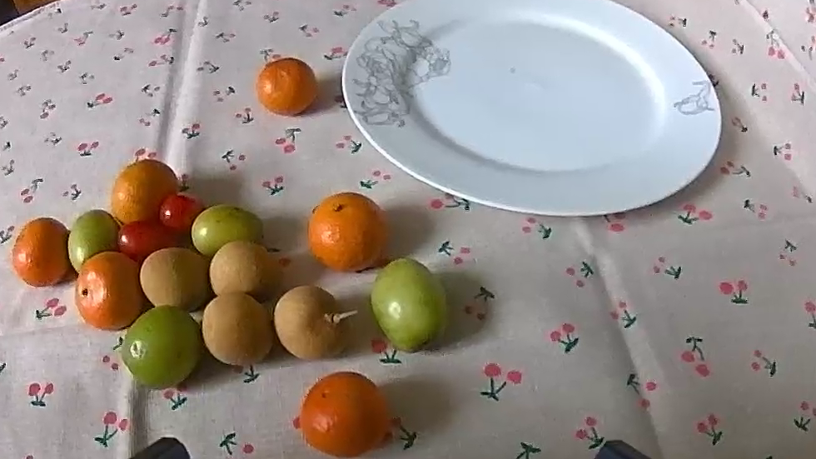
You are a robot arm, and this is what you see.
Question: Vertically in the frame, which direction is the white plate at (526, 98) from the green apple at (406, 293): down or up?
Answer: Up.

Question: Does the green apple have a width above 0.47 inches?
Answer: Yep.

